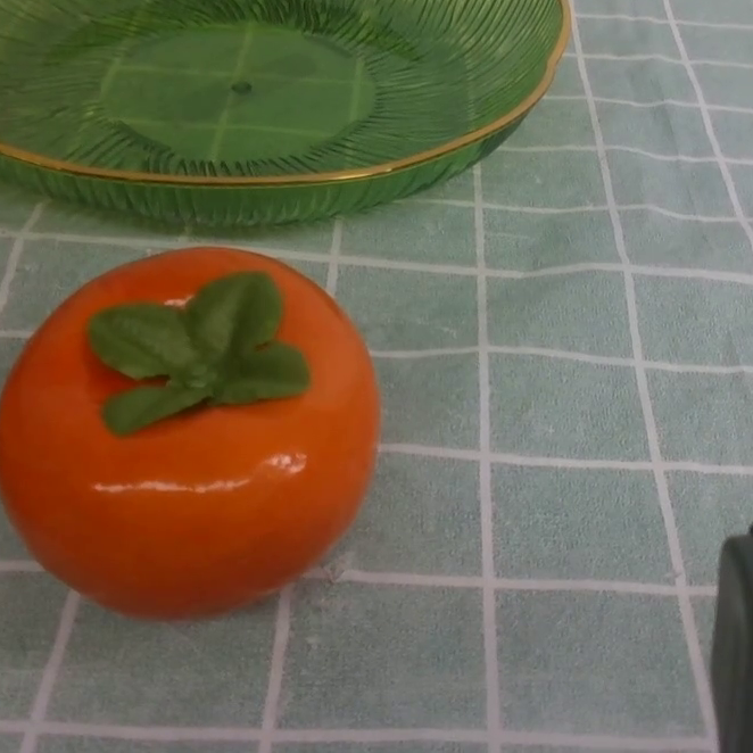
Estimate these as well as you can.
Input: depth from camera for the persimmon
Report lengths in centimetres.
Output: 20 cm
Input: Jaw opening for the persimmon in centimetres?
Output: 8 cm
